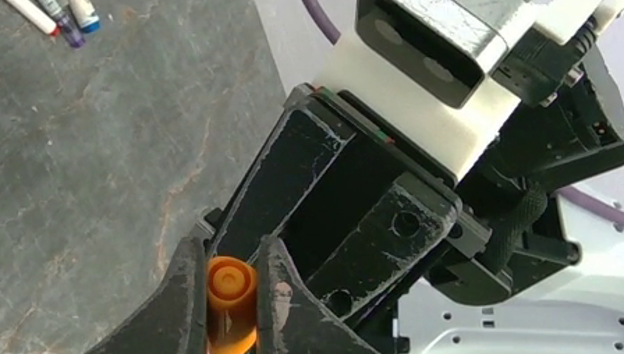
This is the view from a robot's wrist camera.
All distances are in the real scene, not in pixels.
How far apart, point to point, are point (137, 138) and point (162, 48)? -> I get 4.0 inches.
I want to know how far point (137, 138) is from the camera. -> The camera is 18.4 inches from point (137, 138).
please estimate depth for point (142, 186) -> Estimated at 18.2 inches.
